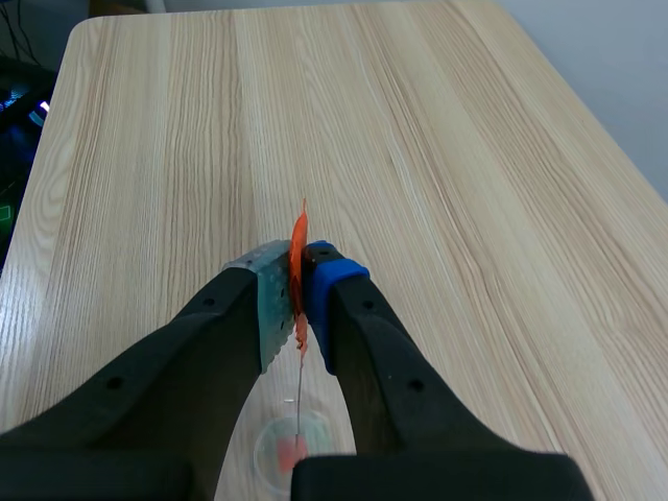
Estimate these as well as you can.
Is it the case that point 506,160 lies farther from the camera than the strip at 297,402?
Yes
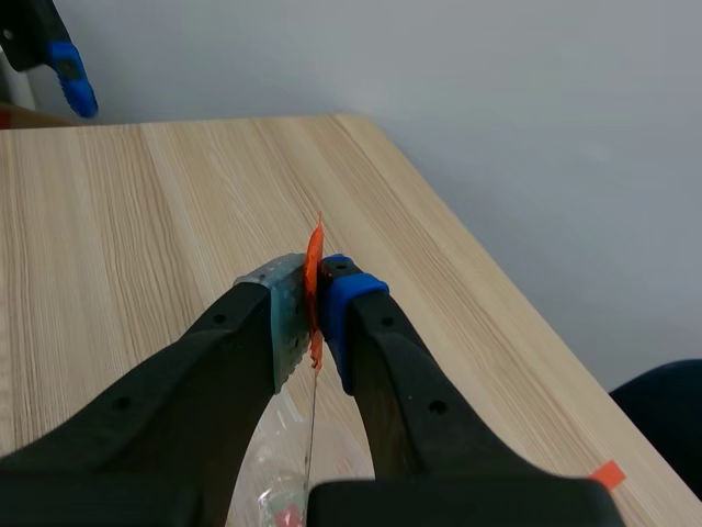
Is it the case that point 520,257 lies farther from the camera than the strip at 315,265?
Yes
